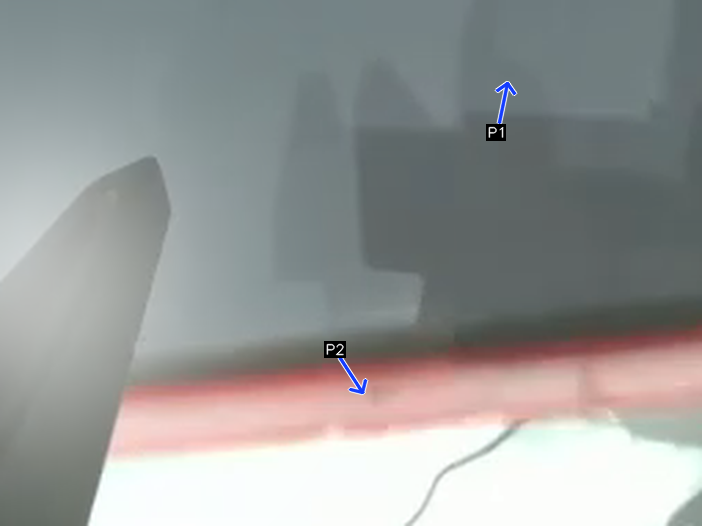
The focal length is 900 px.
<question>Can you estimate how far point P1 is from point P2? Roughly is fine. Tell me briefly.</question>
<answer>Roughly 75 millimetres in a straight line.</answer>
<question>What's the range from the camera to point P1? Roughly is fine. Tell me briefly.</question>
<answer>Approximately 192 millimetres.</answer>
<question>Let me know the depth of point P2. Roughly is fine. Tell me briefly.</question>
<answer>It's about 204 millimetres away.</answer>
